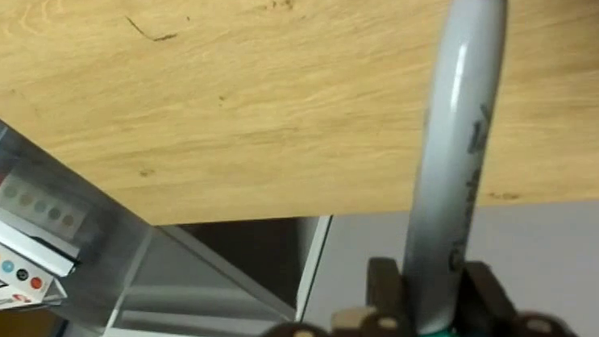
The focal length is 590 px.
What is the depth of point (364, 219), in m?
1.115
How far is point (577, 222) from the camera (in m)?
0.870
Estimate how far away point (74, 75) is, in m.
0.520
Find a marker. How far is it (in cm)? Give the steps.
Position in the image: (458, 146)
Opposite edges: (416, 177), (477, 186)
Span in the image = √((477 − 416)² + (186 − 177)²) = 62 px
Actual span ≈ 1.4 cm
Depth = focal length × actual span ÷ span in the image = 590 × 1.4 ÷ 62 = 13.3 cm
